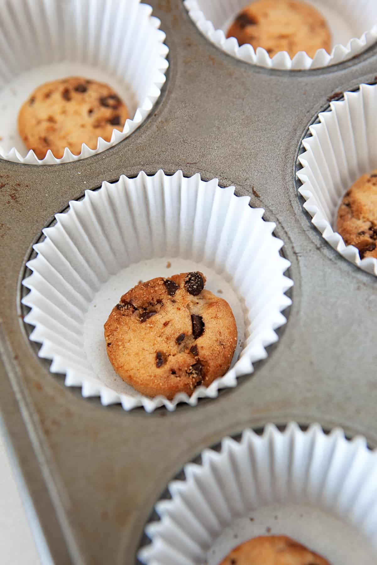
Can you tell how far the small round cookie at column 170, row 336 is from the camera? Answer in a sentence.
Answer: In this image, the depth of the small round cookie at column 170, row 336 is roughly 241 millimeters.
Determine the distance from the small round cookie at column 170, row 336 to the spot at column 88, row 132. Answer in a sentence.
Answer: The actual distance between the small round cookie at column 170, row 336 and the spot at column 88, row 132 is close to 80 millimeters.
depth of the spot at column 272, row 232
Answer in a sentence.
Answer: The distance from the camera to the spot at column 272, row 232 is 241 millimeters.
Which one is less deep in the scene, the spot at column 88, row 132 or the spot at column 168, row 412? Answer in a sentence.
Answer: Looking at the spot at column 88, row 132 and the spot at column 168, row 412, what sits nearer the lens is the spot at column 168, row 412.
What's the range from the camera to the spot at column 368, row 477? Answer in a sentence.
Answer: The camera depth at the spot at column 368, row 477 is 214 millimeters.
